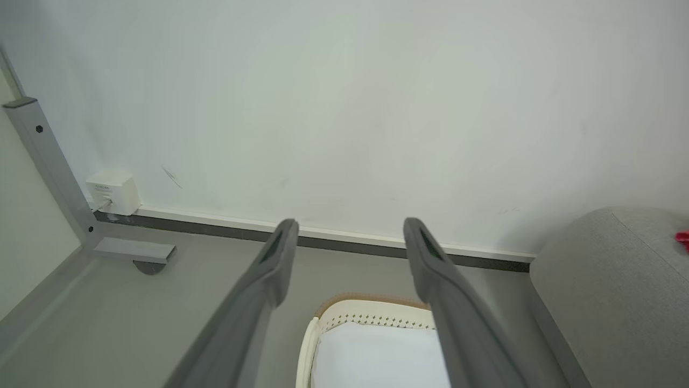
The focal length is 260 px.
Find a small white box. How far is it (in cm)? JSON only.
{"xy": [112, 192], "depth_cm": 61.2}
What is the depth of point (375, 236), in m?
0.730
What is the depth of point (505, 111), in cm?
52.4
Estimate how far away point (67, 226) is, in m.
0.506
